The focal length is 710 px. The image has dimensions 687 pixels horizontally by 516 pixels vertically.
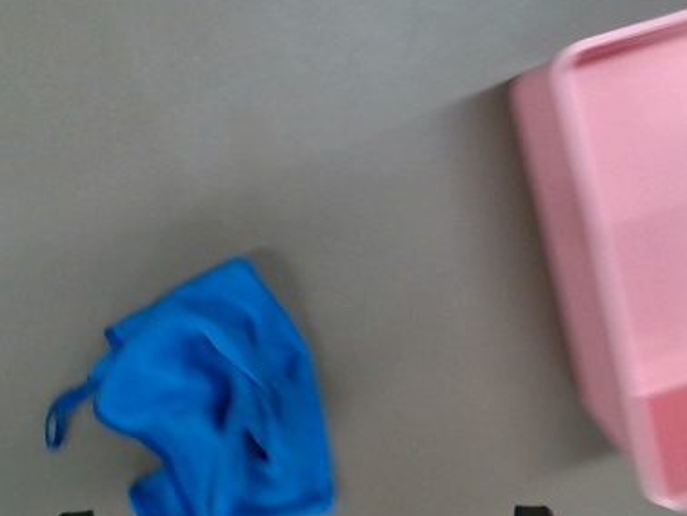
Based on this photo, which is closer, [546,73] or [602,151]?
[546,73]

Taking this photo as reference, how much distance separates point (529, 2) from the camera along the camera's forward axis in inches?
15.87

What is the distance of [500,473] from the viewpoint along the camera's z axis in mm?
457

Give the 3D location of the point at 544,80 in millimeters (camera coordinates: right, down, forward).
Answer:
(101, -89, 353)

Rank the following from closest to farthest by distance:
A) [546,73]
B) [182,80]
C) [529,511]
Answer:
[529,511] → [546,73] → [182,80]

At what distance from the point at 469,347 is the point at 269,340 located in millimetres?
125

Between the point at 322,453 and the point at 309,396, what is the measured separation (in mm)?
38

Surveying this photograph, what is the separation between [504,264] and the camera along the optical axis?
43.1 centimetres

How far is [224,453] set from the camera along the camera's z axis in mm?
411

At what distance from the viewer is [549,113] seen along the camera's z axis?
34.7 centimetres

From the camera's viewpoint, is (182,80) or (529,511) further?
(182,80)

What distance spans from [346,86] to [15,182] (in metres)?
0.197

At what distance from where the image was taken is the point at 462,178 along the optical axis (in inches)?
16.52

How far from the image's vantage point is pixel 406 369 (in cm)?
44.0

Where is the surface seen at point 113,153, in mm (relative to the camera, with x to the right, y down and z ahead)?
(-131, -60, 404)

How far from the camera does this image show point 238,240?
0.419 m

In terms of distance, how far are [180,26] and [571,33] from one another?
8.81 inches

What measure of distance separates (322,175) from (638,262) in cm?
20.6

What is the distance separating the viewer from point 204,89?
1.314 feet

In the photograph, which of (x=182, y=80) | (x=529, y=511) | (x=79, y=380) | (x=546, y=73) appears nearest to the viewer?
(x=529, y=511)

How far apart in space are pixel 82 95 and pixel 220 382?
0.182 metres

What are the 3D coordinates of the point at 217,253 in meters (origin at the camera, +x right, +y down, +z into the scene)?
(-0.075, -0.003, 0.419)
